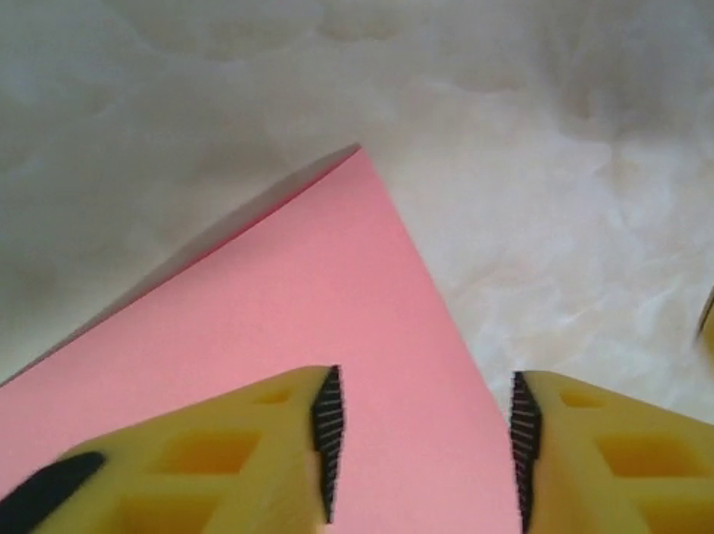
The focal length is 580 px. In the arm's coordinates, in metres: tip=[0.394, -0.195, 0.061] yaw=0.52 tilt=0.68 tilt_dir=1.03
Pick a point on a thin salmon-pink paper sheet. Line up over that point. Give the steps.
Thin salmon-pink paper sheet: pixel (323, 284)
Where the gripper would land: (309, 312)
Gap right in the image ≈ 0.003 m
Gap up in the image ≈ 0.005 m
Image right, in the arm's axes = (cos(yaw), sin(yaw)) = (cos(0.52), sin(0.52)) = (0.868, 0.497)
Image up, in the arm's axes = (-sin(yaw), cos(yaw)) = (-0.497, 0.868)
Move = gap right × image right + gap up × image up = 0.003 × (0.868, 0.497) + 0.005 × (-0.497, 0.868) = (0.000, 0.006) m
Target = tip + move = (0.394, -0.195) + (0.000, 0.006) = (0.394, -0.189) m
Distance to move = √(0.000² + 0.006²) = 0.006 m
Lined up before the move (within 0.02 m)? 0.006 < 0.02, so yes
